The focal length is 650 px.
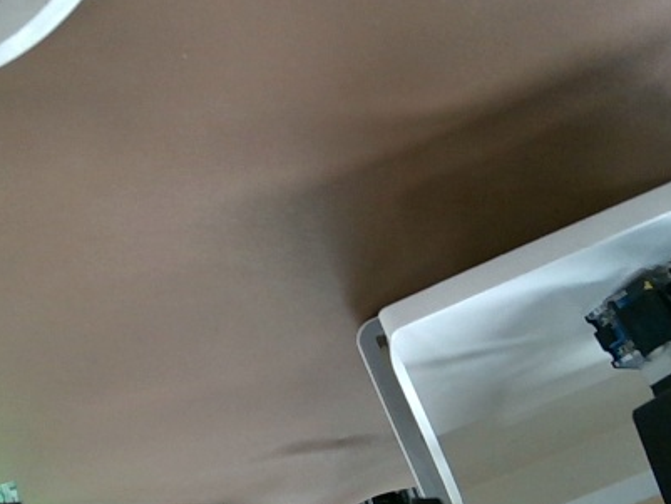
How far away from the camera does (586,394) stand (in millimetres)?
445

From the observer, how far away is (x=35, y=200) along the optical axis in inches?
10.04

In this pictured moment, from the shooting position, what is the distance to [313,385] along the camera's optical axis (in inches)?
19.83

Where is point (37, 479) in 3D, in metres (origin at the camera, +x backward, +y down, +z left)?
(-0.479, 0.178, 0.232)

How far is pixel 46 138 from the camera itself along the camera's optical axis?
0.23 meters

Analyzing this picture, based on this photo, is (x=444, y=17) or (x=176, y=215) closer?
(x=444, y=17)

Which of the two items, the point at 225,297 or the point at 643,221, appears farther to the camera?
the point at 225,297

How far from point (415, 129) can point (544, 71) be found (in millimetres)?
62

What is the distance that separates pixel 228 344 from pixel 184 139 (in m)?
0.18

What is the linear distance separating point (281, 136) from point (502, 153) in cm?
12.5

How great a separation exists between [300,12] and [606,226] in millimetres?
158

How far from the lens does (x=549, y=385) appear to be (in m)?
0.43

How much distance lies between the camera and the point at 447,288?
0.29 meters

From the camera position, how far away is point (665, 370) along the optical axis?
0.32 metres

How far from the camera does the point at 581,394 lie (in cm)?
44.4

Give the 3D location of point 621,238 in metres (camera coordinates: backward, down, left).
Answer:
(-0.295, -0.006, -0.123)

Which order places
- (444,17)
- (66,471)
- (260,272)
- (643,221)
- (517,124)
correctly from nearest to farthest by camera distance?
(444,17) < (643,221) < (517,124) < (260,272) < (66,471)

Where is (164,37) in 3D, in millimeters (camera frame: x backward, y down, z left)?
(-219, -74, 59)

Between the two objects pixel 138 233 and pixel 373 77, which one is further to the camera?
pixel 138 233

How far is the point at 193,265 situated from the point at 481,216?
168 mm

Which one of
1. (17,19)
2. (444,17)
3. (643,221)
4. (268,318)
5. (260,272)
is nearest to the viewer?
(17,19)

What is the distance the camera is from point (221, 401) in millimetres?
471

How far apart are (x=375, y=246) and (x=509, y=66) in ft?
0.40
